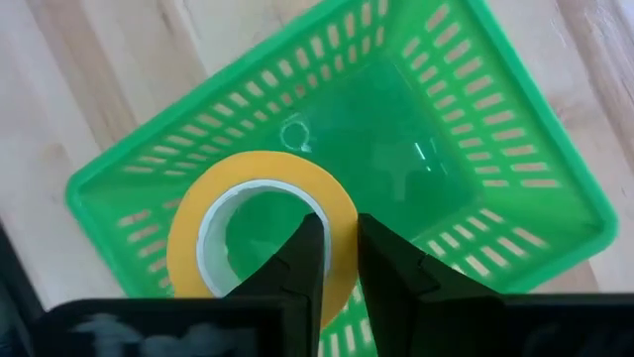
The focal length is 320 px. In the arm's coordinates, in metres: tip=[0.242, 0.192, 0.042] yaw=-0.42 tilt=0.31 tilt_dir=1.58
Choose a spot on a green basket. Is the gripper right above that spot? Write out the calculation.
Green basket: at (475, 198)
Going straight down, the gripper lands at: (346, 231)
Gap right in the picture: about 0.063 m
Gap up in the picture: about 0.003 m
Picture right, in the arm's axes = (cos(yaw), sin(yaw)) = (cos(-0.42), sin(-0.42)) = (0.913, -0.408)
Picture up, in the arm's axes = (-sin(yaw), cos(yaw)) = (0.408, 0.913)
Move = gap right * picture right + gap up * picture up = 0.063 * (0.913, -0.408) + 0.003 * (0.408, 0.913) = (0.059, -0.023) m
Goal = tip + move = (0.242, 0.192) + (0.059, -0.023) = (0.301, 0.169) m
Length of the move = sqrt(0.059^2 + (-0.023)^2) = 0.063 m
Lined up (within 0.02 m)? 0.063 >= 0.02, so no
